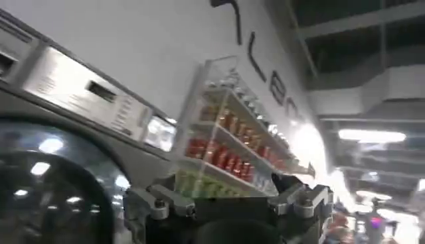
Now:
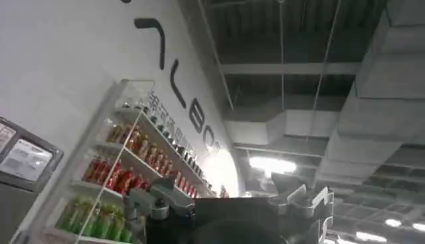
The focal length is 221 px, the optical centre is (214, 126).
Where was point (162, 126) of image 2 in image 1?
[247, 101]
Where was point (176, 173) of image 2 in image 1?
[264, 148]
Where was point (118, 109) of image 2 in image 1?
[206, 90]
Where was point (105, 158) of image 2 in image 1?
[201, 135]
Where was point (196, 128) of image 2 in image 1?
[278, 101]
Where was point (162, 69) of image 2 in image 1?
[240, 44]
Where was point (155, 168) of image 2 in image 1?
[245, 143]
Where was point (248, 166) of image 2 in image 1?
[338, 139]
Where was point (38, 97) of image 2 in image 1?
[144, 87]
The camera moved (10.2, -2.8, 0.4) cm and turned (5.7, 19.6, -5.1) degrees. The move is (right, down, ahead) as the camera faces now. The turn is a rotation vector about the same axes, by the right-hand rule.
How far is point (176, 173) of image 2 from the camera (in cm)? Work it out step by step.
In image 1: (264, 148)
Lens distortion: small
Without the rotation = (264, 148) rotated by (-5.7, -19.6, 5.1) degrees = (185, 171)
Shift in x = 185 − 176 = 9 px, too small to triangulate
Estimated depth ≈ 263.3 cm
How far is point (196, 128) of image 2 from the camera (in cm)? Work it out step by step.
In image 1: (278, 101)
Lens distortion: small
Without the rotation = (278, 101) rotated by (-5.7, -19.6, 5.1) degrees = (201, 126)
Shift in x = 201 − 196 = 5 px, too small to triangulate
Estimated depth ≈ 376.2 cm
